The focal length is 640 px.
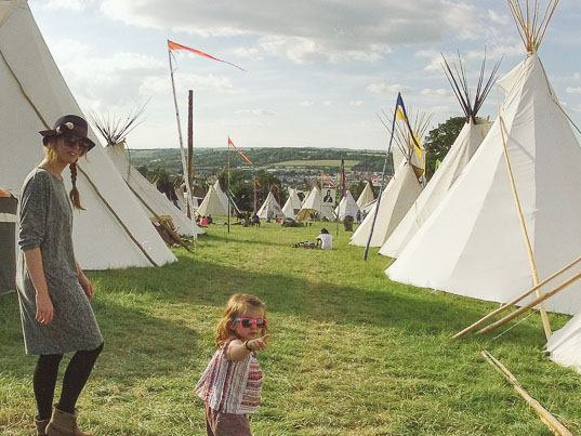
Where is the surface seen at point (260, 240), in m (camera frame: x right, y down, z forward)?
(-0.81, 0.62, 17.16)

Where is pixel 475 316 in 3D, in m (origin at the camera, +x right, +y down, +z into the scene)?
(1.83, 0.97, 6.19)

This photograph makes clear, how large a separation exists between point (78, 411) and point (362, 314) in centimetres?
359

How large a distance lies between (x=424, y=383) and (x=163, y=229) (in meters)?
9.26

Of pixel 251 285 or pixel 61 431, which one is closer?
pixel 61 431

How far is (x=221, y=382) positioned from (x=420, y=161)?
1363 cm

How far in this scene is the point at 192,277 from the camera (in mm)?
8460

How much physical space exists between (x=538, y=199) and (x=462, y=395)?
4.20m

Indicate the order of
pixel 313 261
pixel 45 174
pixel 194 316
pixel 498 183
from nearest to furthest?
pixel 45 174, pixel 194 316, pixel 498 183, pixel 313 261

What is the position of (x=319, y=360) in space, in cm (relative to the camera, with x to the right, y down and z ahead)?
(22, 106, 466)

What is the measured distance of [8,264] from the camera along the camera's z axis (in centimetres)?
614

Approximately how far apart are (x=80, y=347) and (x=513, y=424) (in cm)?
224

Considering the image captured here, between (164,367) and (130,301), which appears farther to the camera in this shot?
(130,301)

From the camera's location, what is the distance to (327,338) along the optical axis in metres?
5.41

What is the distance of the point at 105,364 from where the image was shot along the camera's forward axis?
169 inches

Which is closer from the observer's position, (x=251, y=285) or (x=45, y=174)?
(x=45, y=174)

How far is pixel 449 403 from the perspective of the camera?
3.68 metres

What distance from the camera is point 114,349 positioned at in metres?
4.67

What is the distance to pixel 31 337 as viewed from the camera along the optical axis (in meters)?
2.88

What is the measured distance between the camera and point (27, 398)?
11.6 feet

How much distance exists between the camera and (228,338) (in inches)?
105

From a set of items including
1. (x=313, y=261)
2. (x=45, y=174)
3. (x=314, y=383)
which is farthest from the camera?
(x=313, y=261)

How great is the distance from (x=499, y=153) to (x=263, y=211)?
31.0 meters
